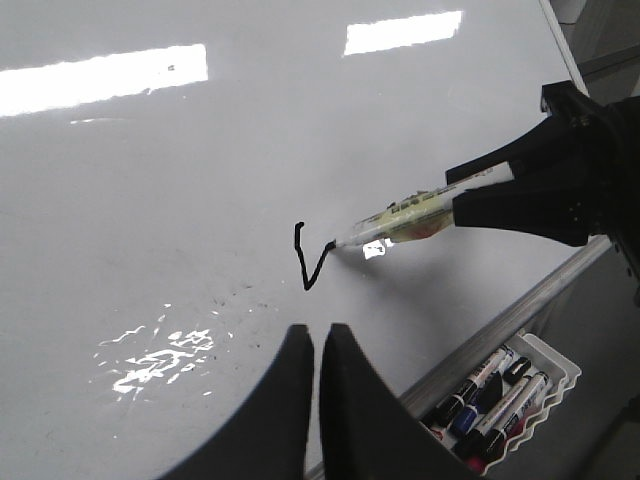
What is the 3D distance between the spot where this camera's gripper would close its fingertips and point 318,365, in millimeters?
182

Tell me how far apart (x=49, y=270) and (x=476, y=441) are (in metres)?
0.426

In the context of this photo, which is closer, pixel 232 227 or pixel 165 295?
pixel 165 295

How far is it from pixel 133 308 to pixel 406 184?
22.1 centimetres

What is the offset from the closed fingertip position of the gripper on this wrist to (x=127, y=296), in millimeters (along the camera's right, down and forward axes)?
(-95, 5, 130)

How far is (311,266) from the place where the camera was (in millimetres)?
314

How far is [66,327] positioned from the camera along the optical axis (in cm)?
22.8

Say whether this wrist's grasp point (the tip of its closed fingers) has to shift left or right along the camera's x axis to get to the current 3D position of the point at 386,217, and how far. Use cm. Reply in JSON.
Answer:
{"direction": "right", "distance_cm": 4.1}

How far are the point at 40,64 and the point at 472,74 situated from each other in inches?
14.18

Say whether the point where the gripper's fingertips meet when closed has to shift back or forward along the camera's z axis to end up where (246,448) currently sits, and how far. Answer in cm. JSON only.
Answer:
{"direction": "back", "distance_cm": 5.0}

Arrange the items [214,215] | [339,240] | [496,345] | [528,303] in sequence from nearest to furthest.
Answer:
1. [214,215]
2. [339,240]
3. [496,345]
4. [528,303]

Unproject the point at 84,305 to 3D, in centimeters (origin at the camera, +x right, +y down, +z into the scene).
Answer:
(-11.1, 4.0, 23.4)

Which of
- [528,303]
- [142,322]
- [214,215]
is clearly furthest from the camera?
[528,303]

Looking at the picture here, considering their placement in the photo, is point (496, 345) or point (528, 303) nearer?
point (496, 345)

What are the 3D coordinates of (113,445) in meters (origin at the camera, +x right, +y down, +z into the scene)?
(-0.095, 0.103, 0.228)

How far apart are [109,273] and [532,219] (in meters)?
0.225

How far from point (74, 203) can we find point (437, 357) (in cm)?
25.9

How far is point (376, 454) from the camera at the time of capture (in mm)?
65

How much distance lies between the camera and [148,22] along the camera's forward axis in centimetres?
28.5

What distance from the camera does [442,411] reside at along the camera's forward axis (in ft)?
1.651

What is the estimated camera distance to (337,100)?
358 mm

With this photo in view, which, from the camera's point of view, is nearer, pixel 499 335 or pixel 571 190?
pixel 571 190

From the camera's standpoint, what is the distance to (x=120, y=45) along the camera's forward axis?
27.2 cm

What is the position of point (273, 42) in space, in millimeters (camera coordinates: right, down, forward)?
(-32, -120, 335)

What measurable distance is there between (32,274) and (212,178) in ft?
0.340

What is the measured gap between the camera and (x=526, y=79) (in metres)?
0.519

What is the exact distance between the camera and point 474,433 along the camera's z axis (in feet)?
1.627
